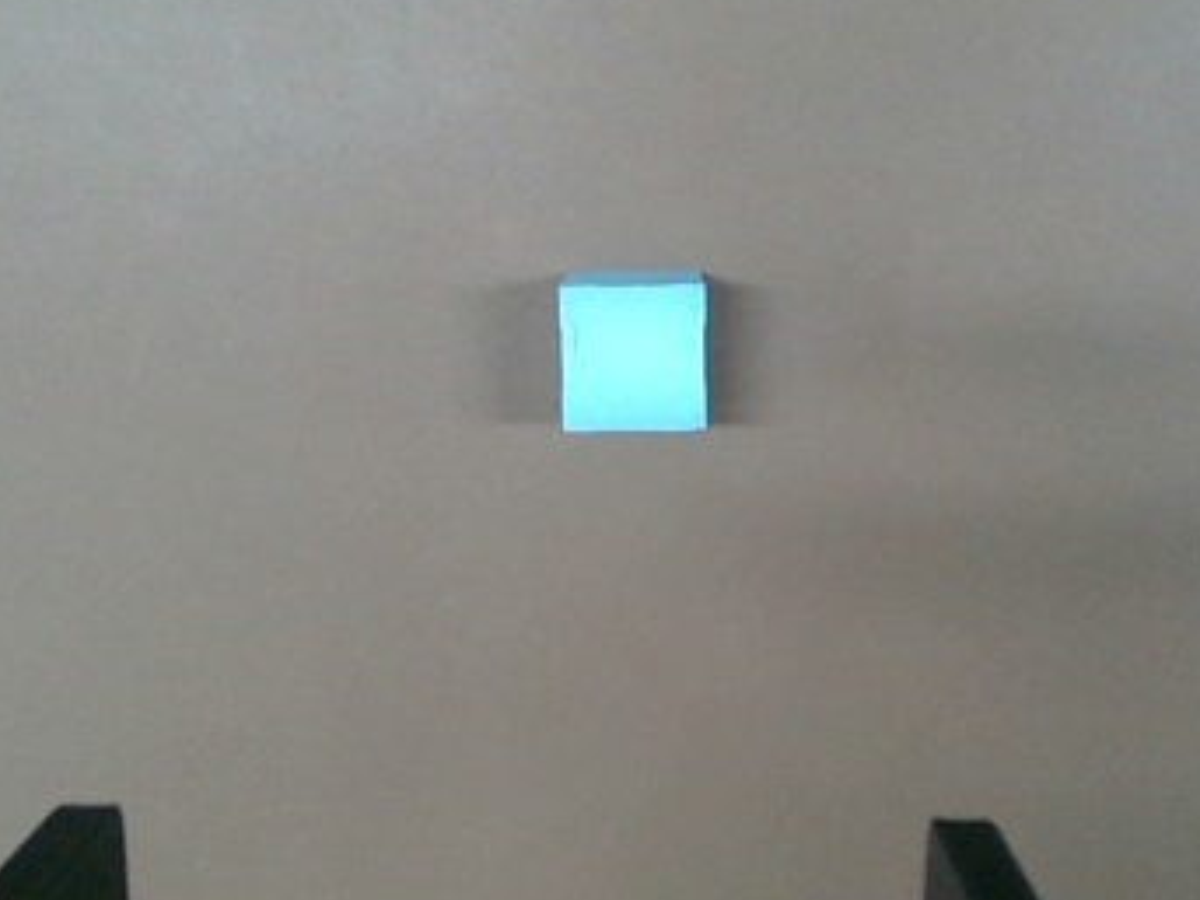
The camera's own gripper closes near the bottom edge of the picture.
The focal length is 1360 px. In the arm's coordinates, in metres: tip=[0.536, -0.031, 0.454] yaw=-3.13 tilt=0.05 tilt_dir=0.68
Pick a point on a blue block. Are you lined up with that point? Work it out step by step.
Blue block: at (638, 376)
Going straight down, the gripper lands at: (627, 417)
Error right in the picture ≈ 0.004 m
Error up in the picture ≈ 0.017 m
Picture right, in the arm's axes = (cos(yaw), sin(yaw)) = (cos(-3.13), sin(-3.13)) = (-1.000, -0.012)
Picture up, in the arm's axes = (-sin(yaw), cos(yaw)) = (0.012, -1.000)
Move = error right × picture right + error up × picture up = 0.004 × (-1.000, -0.012) + 0.017 × (0.012, -1.000) = (-0.004, -0.017) m
New position = tip + move = (0.536, -0.031) + (-0.004, -0.017) = (0.532, -0.048) m
Distance to move = √((-0.004)² + (-0.017)²) = 0.017 m
Lined up (within 0.02 m)? 0.017 < 0.02, so yes
